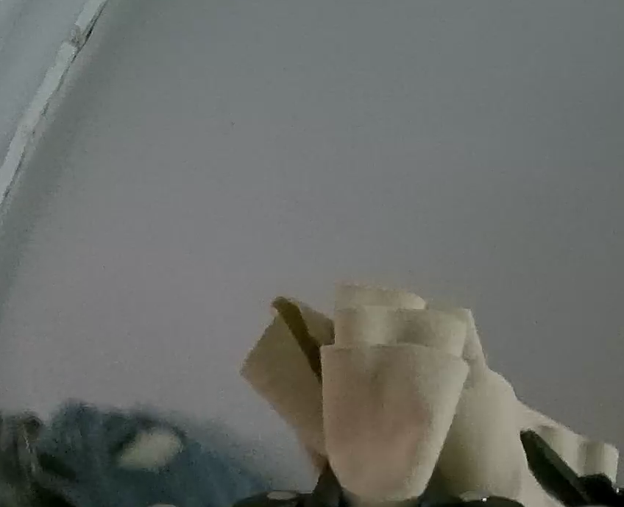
Q1. Estimate the camera's range to the point at (193, 228).
A1. 494 mm

Q2. Estimate the camera's range to the point at (249, 316).
A2. 465 mm

Q3. Estimate the camera's range to the point at (267, 424).
A3. 443 mm

Q4. Estimate the camera's range to the point at (49, 318).
A4. 547 mm

